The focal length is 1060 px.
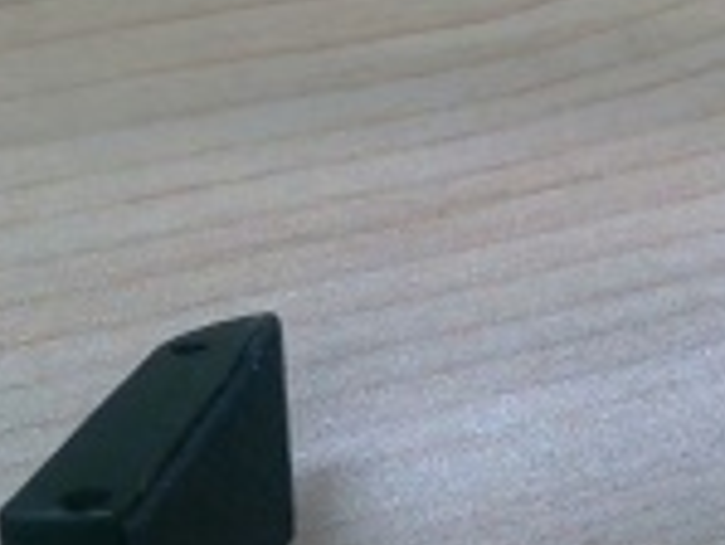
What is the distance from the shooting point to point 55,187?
13.8 centimetres

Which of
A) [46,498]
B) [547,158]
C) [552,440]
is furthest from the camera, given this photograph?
[547,158]

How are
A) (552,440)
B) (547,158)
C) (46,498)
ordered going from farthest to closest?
(547,158)
(552,440)
(46,498)

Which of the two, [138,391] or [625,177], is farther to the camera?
[625,177]

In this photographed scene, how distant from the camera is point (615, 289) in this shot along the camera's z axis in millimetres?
121

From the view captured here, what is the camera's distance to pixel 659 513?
10.6cm

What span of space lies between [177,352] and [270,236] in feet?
0.141

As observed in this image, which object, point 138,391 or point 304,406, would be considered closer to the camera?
point 138,391

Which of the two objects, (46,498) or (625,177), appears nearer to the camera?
(46,498)

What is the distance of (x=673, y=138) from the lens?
132 millimetres

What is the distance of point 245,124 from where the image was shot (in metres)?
0.140

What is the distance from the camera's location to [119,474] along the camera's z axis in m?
0.070

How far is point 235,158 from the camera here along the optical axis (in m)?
0.137

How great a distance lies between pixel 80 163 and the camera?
140mm

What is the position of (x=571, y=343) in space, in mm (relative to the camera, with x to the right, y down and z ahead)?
(24, 8, 118)

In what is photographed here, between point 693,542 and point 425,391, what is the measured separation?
0.108 feet

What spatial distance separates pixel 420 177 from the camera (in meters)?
0.132

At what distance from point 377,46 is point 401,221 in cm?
2.9

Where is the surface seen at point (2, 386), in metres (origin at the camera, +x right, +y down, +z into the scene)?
(-0.039, 0.013, 0.124)

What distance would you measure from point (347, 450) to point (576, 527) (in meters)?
0.026

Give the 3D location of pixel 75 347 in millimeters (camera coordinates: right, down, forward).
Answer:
(-32, 9, 125)

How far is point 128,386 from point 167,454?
1.2 centimetres

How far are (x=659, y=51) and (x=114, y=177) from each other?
72mm
